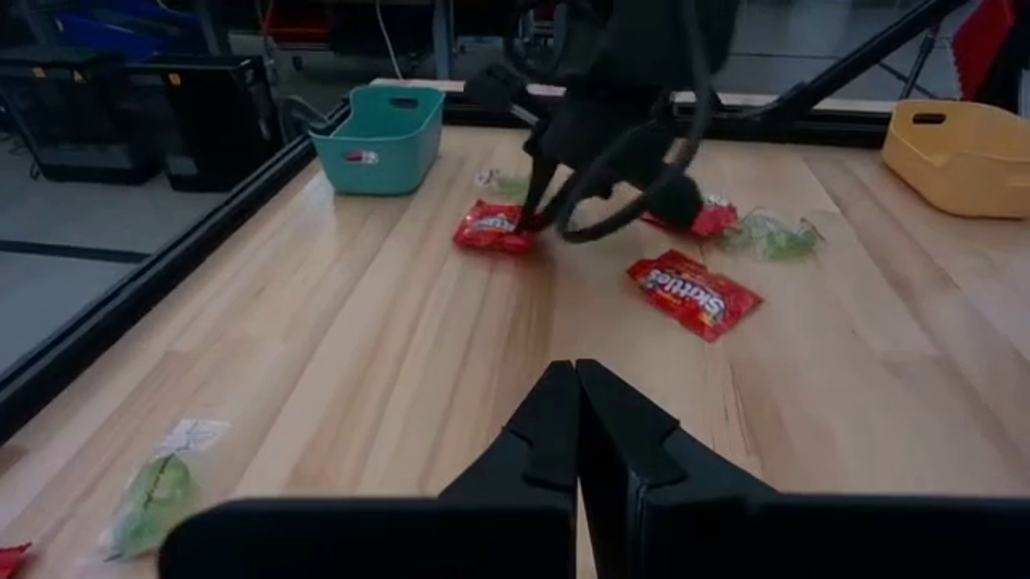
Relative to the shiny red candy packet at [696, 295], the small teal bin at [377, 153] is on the left in the image.
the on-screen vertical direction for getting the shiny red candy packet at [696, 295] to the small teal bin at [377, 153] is up
